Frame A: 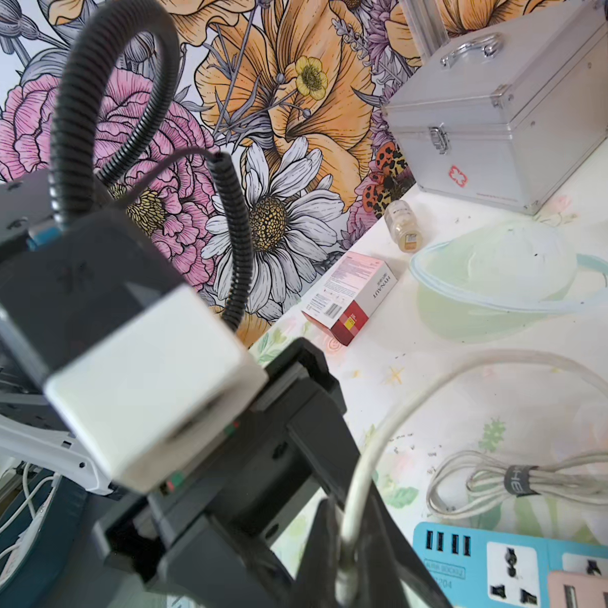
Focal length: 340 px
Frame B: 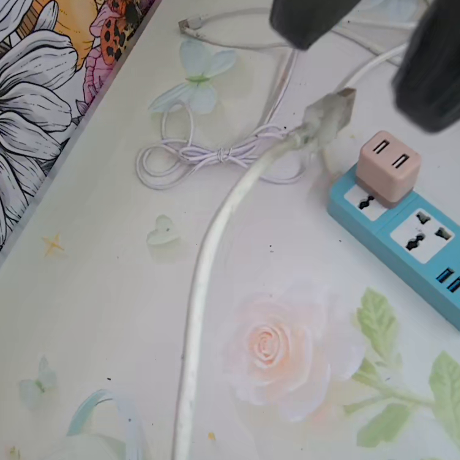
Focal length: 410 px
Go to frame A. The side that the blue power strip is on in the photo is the right.
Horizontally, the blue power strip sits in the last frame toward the right.
